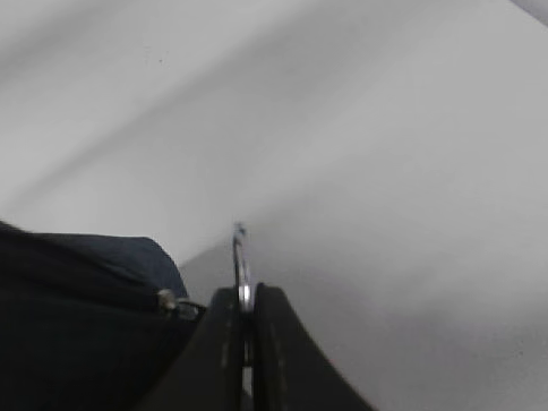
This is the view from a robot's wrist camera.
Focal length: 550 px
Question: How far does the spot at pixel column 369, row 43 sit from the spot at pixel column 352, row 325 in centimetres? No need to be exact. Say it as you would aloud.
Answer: Fifteen centimetres.

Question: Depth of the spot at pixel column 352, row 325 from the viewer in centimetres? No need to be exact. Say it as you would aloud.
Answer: Twenty-two centimetres.

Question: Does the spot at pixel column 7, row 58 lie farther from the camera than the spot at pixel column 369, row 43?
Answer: Yep.

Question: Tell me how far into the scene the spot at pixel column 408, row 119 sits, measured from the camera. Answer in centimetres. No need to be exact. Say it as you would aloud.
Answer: Twenty-seven centimetres.

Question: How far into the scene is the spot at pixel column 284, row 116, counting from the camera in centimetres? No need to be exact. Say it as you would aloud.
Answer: Twenty-eight centimetres.

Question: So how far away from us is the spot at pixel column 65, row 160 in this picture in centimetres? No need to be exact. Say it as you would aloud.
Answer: Thirty centimetres.

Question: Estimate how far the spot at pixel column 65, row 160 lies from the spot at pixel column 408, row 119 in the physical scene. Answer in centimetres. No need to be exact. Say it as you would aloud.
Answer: Eighteen centimetres.

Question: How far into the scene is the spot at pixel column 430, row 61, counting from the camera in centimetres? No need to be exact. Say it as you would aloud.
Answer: Twenty-eight centimetres.

